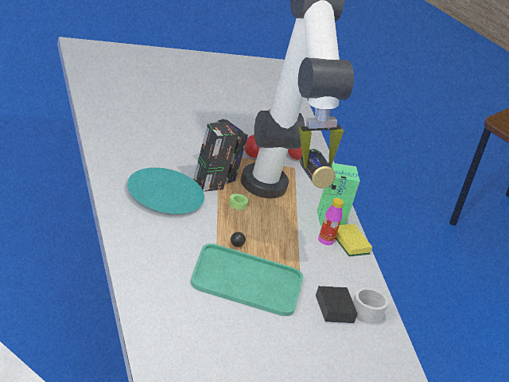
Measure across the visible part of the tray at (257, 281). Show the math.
Real span ≈ 28.7 cm
Opposite edges: (197, 264), (298, 294)
Span in pixels = √((298 - 197)² + (294 - 264)²) = 105 px
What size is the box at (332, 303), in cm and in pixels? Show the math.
Real span ≈ 9.6 cm
Opposite edges: (318, 303), (354, 305)
Span in pixels = √((354 - 318)² + (305 - 303)²) = 36 px
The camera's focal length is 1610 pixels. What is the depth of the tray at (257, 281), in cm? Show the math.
Distance from the camera = focal length × real span / span in pixels = 1610 × 28.7 / 105 = 440.1 cm
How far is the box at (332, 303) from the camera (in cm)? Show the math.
Distance from the camera = focal length × real span / span in pixels = 1610 × 9.6 / 36 = 429.3 cm
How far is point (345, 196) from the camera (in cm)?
461.1
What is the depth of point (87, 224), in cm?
547.5
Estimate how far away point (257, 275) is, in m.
4.382
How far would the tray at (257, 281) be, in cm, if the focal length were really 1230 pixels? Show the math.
Distance from the camera = focal length × real span / span in pixels = 1230 × 28.7 / 105 = 336.2 cm
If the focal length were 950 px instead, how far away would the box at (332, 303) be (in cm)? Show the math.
Distance from the camera = focal length × real span / span in pixels = 950 × 9.6 / 36 = 253.3 cm
